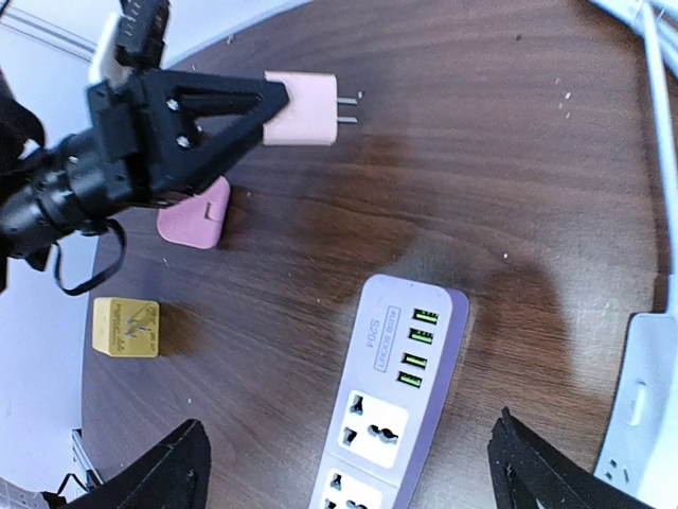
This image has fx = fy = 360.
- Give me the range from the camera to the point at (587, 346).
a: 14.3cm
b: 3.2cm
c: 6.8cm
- a
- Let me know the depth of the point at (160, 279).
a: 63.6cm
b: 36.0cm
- b
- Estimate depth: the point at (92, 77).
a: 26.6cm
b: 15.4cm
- b
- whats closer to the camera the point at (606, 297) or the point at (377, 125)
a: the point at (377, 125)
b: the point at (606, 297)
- b
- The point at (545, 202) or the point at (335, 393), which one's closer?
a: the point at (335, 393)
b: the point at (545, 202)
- b
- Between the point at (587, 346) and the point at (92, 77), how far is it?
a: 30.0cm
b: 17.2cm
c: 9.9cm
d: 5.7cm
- a
